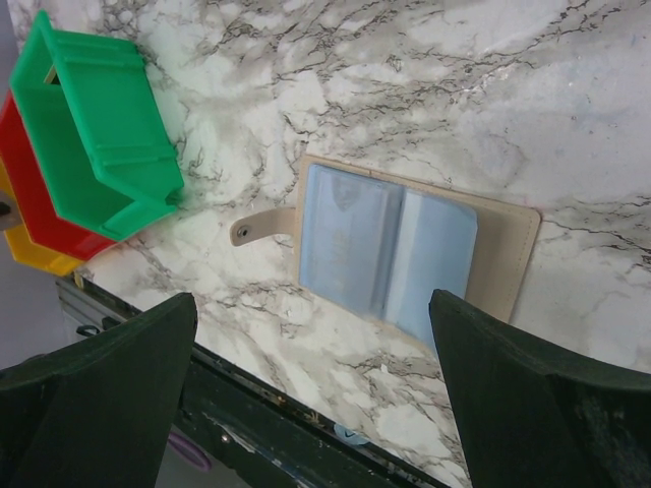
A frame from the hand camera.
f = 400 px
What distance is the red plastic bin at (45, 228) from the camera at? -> 476 mm.
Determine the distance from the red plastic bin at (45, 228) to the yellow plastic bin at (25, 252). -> 112 mm.
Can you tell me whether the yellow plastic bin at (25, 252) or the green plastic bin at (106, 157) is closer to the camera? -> The green plastic bin.
